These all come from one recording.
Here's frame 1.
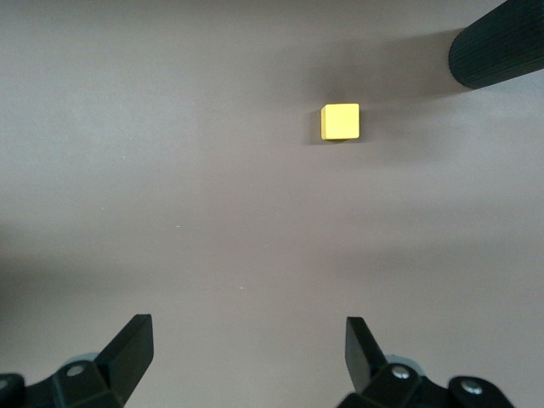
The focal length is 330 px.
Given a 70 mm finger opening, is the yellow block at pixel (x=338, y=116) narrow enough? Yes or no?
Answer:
Yes.
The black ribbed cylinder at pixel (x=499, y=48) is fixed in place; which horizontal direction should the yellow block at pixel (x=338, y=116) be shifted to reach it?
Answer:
Right.
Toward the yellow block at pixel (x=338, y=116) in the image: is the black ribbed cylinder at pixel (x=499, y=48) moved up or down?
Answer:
Down.
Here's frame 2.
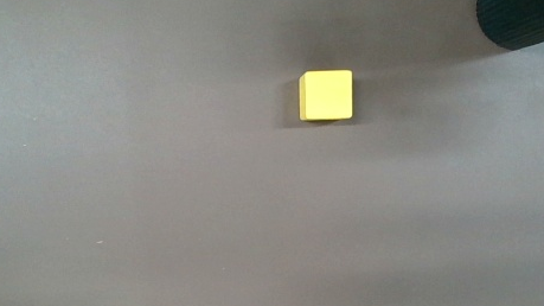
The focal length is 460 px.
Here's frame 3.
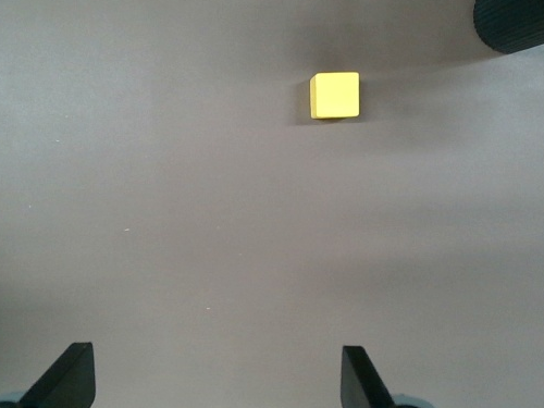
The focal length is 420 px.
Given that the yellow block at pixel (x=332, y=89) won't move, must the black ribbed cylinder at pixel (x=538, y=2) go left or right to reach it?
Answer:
Left.
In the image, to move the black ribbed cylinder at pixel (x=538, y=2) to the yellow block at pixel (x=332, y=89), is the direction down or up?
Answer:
Down.
